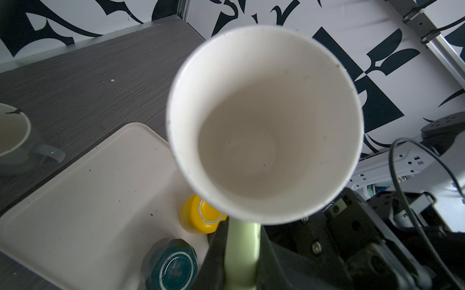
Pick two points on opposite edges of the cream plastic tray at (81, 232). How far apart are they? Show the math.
Physical size: about 22.6 cm
Opposite edges: (64, 170), (139, 274)
Size in the image = sqrt((139 - 64)^2 + (274 - 170)^2) = 128 px
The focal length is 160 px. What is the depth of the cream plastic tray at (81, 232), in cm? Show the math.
Depth = focal length * physical size / size in the image = 160 * 22.6 / 128 = 28.2 cm
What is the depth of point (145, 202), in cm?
34.4
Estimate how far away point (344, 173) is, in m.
0.063
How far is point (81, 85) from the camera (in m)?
0.383
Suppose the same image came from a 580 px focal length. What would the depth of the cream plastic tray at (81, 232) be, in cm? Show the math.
Depth = focal length * physical size / size in the image = 580 * 22.6 / 128 = 102.4 cm
